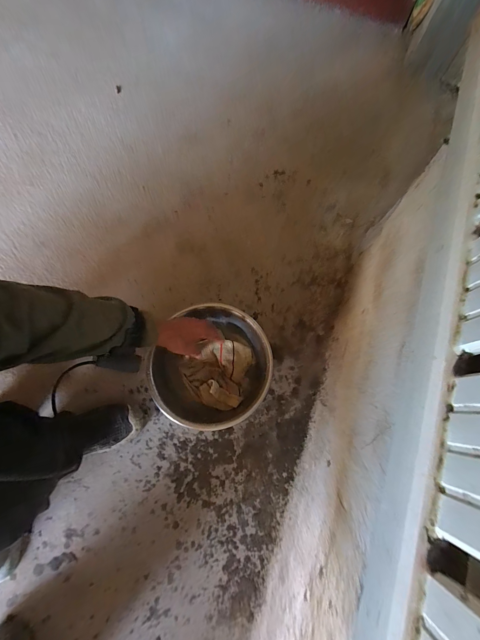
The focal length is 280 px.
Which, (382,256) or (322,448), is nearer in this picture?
(322,448)

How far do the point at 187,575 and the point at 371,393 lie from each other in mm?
548

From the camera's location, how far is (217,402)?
0.644 m

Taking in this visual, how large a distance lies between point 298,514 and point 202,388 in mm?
330

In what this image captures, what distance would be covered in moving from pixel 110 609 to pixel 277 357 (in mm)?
644

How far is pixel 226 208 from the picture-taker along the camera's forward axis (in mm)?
927

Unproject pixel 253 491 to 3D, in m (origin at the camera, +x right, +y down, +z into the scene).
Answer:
(0.032, 0.397, 0.638)

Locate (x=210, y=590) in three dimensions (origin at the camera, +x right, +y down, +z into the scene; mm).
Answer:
(-63, 569, 580)

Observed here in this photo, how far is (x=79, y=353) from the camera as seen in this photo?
1.269 feet

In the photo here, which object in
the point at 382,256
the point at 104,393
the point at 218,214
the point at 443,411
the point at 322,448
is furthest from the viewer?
the point at 218,214

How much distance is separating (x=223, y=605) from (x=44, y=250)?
981 millimetres

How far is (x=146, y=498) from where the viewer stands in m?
0.624

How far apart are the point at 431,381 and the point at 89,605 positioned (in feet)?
2.581

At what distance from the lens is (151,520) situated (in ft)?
2.010

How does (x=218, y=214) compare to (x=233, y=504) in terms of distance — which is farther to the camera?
(x=218, y=214)

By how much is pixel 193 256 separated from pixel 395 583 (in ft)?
2.686

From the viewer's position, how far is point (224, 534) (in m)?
0.608

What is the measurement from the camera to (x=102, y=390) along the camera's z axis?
0.731 m

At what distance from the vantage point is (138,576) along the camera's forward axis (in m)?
0.582

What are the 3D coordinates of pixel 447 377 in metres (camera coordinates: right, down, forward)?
(0.167, 0.046, 0.222)

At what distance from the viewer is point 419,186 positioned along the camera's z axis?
1.920 ft

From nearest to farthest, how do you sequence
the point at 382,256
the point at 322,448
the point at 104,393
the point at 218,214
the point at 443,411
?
the point at 443,411 < the point at 322,448 < the point at 382,256 < the point at 104,393 < the point at 218,214

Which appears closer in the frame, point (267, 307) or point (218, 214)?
point (267, 307)
